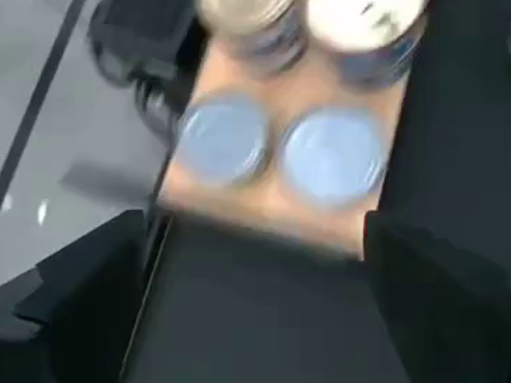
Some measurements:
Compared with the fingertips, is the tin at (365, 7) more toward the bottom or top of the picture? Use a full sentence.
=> The tin at (365, 7) is nearer the top of the picture than the fingertips.
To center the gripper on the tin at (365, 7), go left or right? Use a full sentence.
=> In the photo, the tin at (365, 7) is found to the right of the gripper.
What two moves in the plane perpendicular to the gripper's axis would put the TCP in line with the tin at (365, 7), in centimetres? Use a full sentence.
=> To line the gripper up with the tin at (365, 7) in its own frame, it should move 10.0 cm right and 4.5 cm up.
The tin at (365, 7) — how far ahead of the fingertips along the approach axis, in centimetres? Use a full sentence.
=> Along the tool axis, the tin at (365, 7) sits beyond the tool tip by 25.4 cm.
